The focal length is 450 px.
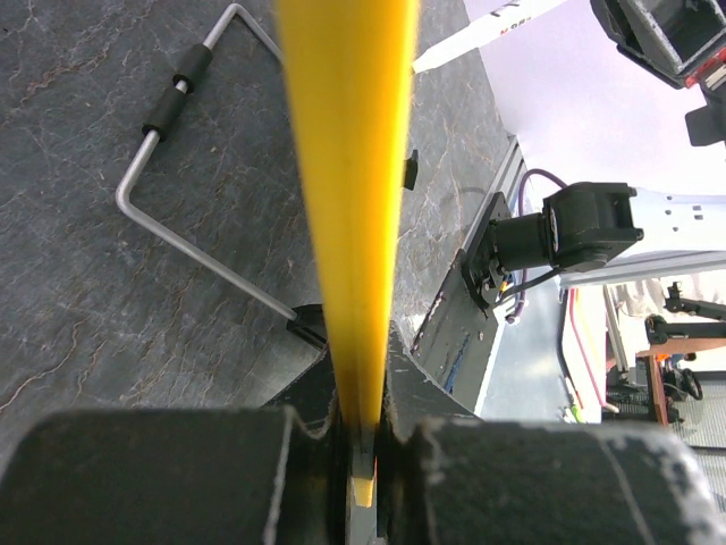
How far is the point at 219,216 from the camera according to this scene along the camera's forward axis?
22.1cm

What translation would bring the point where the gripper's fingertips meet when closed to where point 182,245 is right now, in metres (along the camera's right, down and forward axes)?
(-0.083, -0.032, 0.052)

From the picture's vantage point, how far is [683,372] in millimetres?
3494

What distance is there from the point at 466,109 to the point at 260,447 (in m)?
0.598

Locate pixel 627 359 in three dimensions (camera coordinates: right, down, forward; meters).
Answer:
(0.829, 0.276, 1.419)

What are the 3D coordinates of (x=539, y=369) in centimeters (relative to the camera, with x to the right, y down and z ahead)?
(24.9, 14.1, 65.2)

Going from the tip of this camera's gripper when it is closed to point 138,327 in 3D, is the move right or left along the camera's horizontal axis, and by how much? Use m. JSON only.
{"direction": "left", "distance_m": 0.091}

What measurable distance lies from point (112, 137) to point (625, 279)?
32.76 inches

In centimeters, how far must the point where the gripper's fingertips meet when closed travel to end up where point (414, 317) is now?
22.6

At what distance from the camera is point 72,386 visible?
0.156 metres

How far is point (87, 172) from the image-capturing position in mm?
172

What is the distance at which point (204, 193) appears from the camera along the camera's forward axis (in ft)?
0.709

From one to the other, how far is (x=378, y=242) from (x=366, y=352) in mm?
20

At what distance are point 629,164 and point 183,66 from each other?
75.6cm

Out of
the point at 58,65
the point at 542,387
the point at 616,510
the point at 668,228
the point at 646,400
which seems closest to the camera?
the point at 616,510

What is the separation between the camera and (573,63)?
2.152 feet

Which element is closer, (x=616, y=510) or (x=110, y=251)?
(x=616, y=510)

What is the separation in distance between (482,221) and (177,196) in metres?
0.403

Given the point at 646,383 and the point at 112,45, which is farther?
the point at 646,383

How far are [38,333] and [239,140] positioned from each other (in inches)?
5.37

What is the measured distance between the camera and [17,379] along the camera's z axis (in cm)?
14.4

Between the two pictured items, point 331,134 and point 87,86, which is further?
point 87,86

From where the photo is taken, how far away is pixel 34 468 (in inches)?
1.22

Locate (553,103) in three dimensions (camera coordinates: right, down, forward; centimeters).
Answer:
(29.2, -27.1, 70.6)

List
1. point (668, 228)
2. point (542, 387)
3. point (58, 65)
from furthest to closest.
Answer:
point (542, 387) → point (668, 228) → point (58, 65)

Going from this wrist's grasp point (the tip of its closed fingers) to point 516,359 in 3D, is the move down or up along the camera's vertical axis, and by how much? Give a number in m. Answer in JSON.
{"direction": "down", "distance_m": 0.091}

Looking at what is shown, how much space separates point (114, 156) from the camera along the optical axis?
182mm
